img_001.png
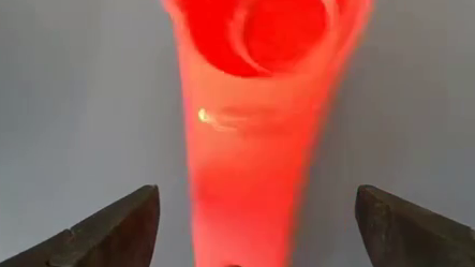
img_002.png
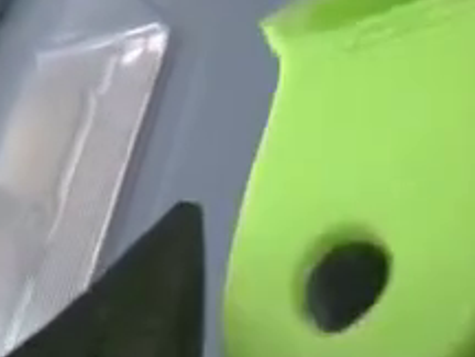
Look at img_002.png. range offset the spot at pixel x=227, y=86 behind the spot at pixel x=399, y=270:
23.9 centimetres
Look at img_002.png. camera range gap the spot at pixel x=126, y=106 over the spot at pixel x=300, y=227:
26.7 centimetres
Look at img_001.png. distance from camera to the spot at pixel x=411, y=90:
14.0 centimetres
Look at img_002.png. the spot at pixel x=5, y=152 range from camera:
40.8 centimetres
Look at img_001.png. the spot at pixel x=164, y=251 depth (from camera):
12.9 centimetres
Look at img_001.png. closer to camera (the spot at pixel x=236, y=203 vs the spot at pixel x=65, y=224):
the spot at pixel x=236, y=203
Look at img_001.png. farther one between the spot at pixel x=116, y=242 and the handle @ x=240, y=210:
the handle @ x=240, y=210
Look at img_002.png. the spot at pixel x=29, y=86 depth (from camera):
43.2 centimetres
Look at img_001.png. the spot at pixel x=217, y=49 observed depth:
11.5 centimetres
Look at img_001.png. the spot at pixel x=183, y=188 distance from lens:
13.5 centimetres
